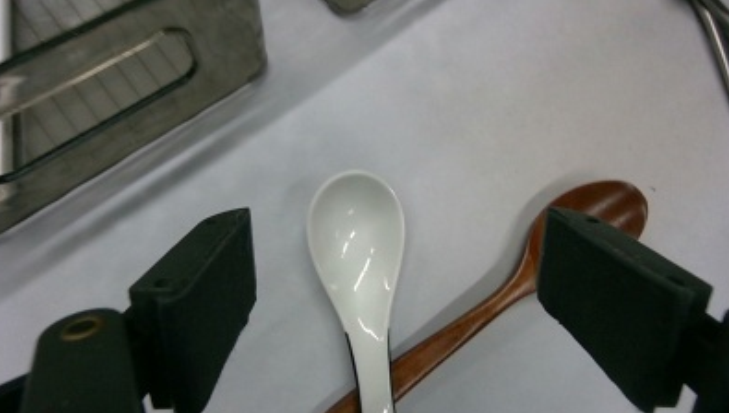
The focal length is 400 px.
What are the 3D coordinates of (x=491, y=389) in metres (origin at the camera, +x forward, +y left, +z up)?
(0.181, -0.058, -0.083)

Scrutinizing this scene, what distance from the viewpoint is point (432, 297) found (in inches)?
7.34

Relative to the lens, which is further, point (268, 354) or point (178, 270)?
point (268, 354)

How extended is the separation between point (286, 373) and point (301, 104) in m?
0.12

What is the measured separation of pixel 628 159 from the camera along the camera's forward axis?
21.6 cm

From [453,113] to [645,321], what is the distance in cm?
15.5

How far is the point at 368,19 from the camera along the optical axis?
21.3 centimetres

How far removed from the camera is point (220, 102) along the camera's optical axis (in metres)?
0.19

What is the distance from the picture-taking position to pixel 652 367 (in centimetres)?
6.8

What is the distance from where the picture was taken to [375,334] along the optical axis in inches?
6.89

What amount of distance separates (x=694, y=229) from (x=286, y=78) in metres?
0.23

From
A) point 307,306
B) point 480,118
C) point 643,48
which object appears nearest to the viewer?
point 307,306

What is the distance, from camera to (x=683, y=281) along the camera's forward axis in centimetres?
6.5

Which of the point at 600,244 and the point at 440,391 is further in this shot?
the point at 440,391

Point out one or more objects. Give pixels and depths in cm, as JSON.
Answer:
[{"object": "white spoon", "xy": [358, 249], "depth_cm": 18.6}, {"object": "wooden spoon", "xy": [528, 266], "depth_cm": 18.5}]

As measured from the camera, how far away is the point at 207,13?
0.446 feet

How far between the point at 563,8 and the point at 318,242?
19.9 centimetres

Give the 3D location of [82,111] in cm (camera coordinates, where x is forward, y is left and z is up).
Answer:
(18.0, 12.8, 4.3)
